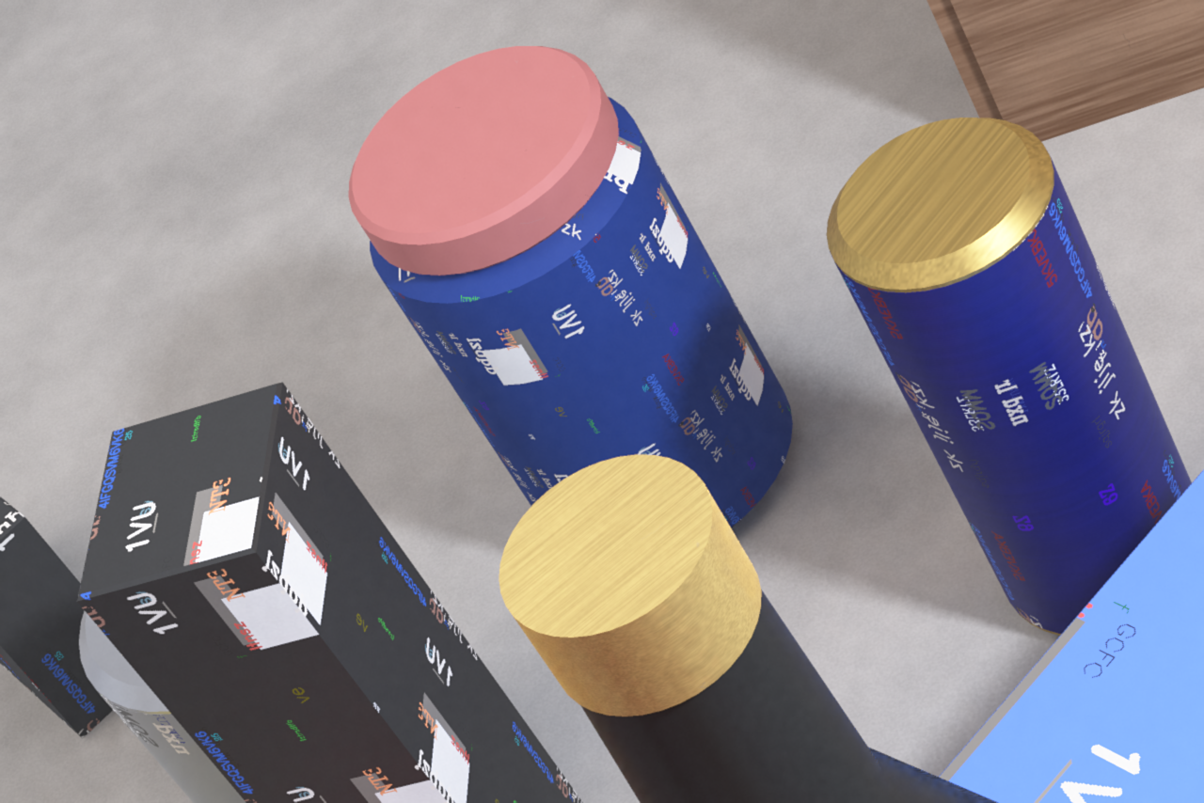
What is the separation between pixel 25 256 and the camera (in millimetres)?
1050

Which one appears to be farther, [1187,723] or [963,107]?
[963,107]

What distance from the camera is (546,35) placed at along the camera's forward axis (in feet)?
3.314

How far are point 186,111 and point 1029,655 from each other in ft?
1.457

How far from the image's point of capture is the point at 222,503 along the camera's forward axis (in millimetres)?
588

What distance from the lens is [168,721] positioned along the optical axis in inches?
27.67

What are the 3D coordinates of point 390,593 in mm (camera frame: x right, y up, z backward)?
(-44, -40, -630)

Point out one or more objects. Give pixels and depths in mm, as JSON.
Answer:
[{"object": "can", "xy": [1008, 355], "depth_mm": 668}]

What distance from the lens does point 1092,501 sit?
70.2 centimetres

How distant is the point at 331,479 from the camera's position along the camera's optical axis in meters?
0.617

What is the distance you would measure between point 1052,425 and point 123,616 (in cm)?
22.0

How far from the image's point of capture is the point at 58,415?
38.56 inches

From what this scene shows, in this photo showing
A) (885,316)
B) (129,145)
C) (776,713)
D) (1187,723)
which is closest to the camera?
(776,713)

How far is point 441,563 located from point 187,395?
142 millimetres

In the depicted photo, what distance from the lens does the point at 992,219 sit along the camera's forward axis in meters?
0.653

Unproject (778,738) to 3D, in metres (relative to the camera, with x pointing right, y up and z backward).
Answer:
(0.023, -0.045, -0.399)

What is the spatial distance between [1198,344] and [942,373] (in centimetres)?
14.3

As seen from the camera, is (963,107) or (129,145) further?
(129,145)
